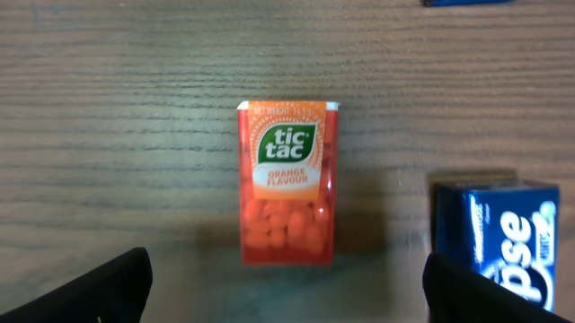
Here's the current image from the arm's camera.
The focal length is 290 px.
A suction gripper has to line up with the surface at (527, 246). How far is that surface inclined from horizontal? 5 degrees.
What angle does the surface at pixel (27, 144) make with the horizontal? 0 degrees.
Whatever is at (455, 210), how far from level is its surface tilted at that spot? 85 degrees.
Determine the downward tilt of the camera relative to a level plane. 83 degrees.
